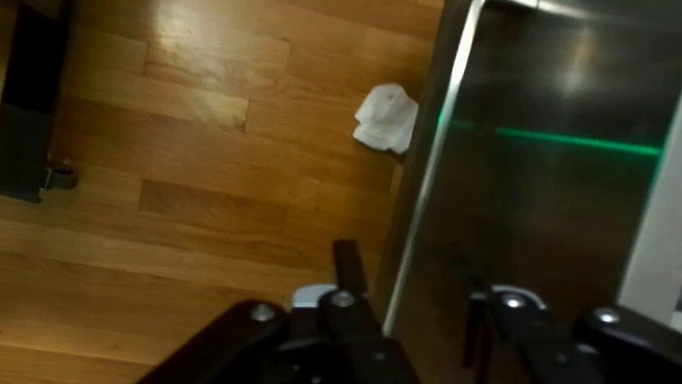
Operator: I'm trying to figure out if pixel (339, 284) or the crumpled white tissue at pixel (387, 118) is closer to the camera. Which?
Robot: Pixel (339, 284), I think.
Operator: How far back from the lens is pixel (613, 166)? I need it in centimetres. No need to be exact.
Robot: Estimated at 17 centimetres.
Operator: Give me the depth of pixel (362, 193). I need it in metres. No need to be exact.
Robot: I'd say 1.05 metres.
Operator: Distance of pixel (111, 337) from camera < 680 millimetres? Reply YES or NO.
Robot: NO
